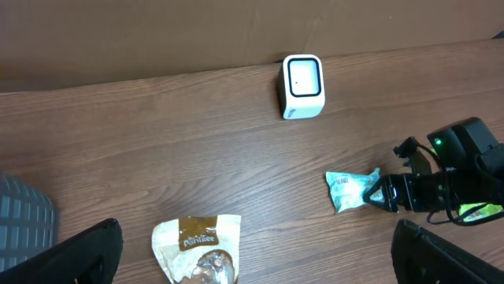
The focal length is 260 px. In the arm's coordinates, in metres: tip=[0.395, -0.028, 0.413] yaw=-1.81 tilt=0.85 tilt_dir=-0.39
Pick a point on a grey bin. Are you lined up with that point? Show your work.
Grey bin: pixel (28, 213)
Going straight down, the gripper lands at: (216, 242)
Gap right in the picture ≈ -0.270 m
Gap up in the picture ≈ 0.034 m
Picture right, in the arm's axes = (cos(yaw), sin(yaw)) = (cos(-1.81), sin(-1.81)) = (-0.237, -0.972)
Picture up, in the arm's axes = (-sin(yaw), cos(yaw)) = (0.972, -0.237)
Move = gap right * picture right + gap up * picture up = -0.270 * (-0.237, -0.972) + 0.034 * (0.972, -0.237) = (0.097, 0.254) m
Goal = tip + move = (0.395, -0.028) + (0.097, 0.254) = (0.492, 0.226) m
Length of the move = sqrt(0.097^2 + 0.254^2) = 0.272 m
Lined up (within 0.02 m)? 0.272 >= 0.02, so no
